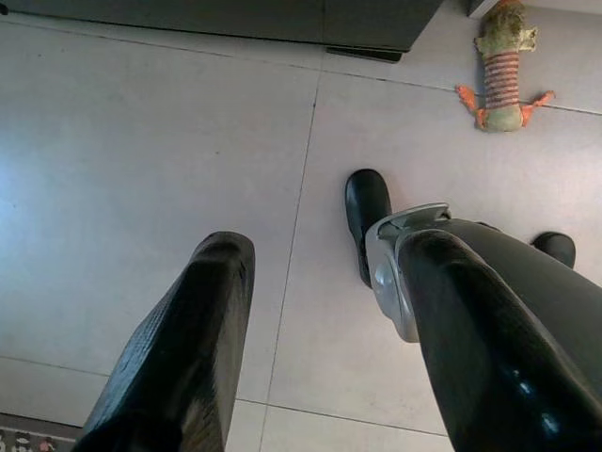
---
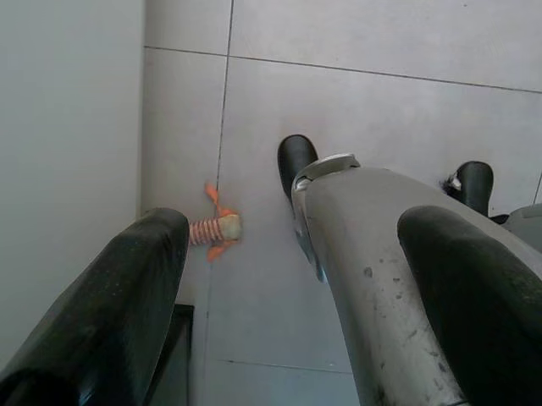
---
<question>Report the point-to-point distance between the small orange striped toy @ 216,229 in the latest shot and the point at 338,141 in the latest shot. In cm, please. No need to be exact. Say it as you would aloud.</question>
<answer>twenty-seven centimetres</answer>
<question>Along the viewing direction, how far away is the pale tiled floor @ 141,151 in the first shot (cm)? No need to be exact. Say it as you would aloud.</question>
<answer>sixty-two centimetres</answer>
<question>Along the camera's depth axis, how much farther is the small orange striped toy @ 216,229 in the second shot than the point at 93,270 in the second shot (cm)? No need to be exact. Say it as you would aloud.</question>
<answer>fifty-six centimetres</answer>
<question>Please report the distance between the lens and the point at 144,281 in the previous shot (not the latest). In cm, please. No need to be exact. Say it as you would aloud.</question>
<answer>sixty-six centimetres</answer>
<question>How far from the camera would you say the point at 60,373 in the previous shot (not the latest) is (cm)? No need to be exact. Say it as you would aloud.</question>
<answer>sixty-nine centimetres</answer>
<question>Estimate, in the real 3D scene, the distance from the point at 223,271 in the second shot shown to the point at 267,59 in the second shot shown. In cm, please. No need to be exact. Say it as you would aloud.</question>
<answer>thirty-nine centimetres</answer>
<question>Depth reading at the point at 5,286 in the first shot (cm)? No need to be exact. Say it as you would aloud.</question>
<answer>sixty-seven centimetres</answer>
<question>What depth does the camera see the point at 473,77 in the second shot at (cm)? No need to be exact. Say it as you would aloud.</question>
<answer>fifty-eight centimetres</answer>
